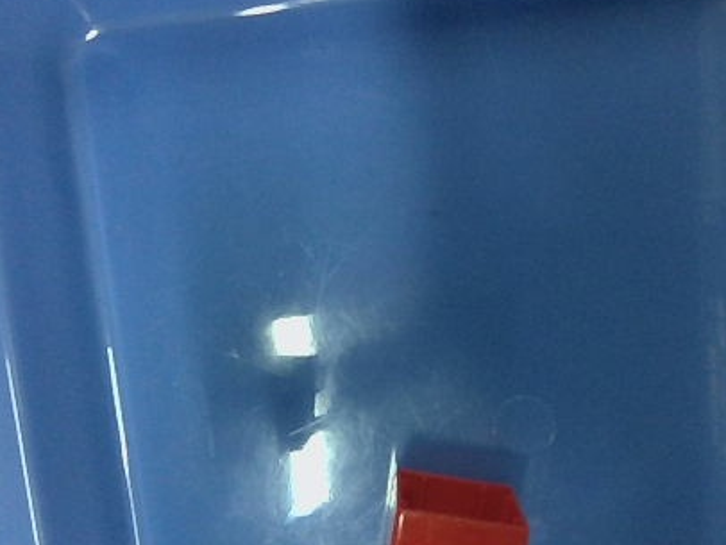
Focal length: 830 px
Input: Tell me if the point at [651, 156] is nearer to the camera than 50 cm. True or false?
Output: True.
Input: How far is the point at [651, 156] from the point at [163, 70] in centimeters? Leave out the unit.
Output: 12.4
Input: what is distance of the point at [294, 127] to the camera
In centimeters, please. Leave out the unit.
Output: 21.2
